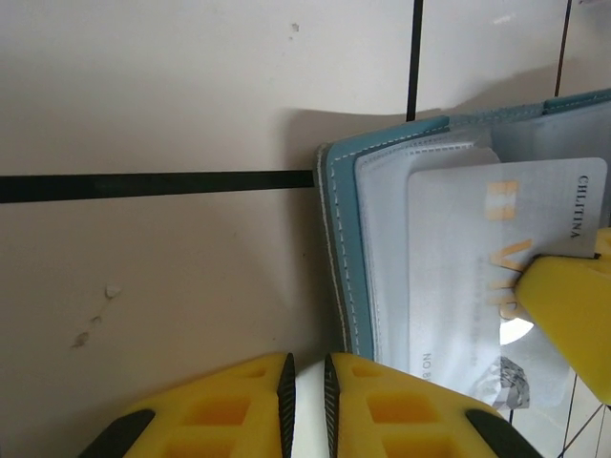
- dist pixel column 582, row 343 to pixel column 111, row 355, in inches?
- About 4.5 in.
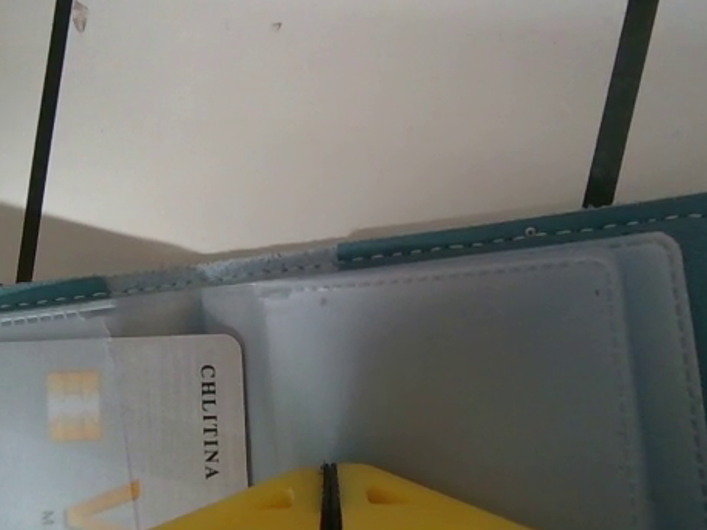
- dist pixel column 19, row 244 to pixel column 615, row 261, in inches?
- About 4.2 in.
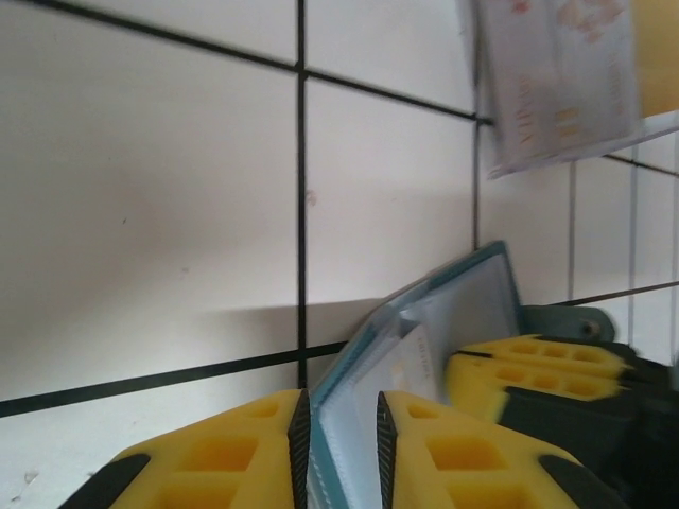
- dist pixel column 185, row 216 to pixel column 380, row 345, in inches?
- About 3.2 in.
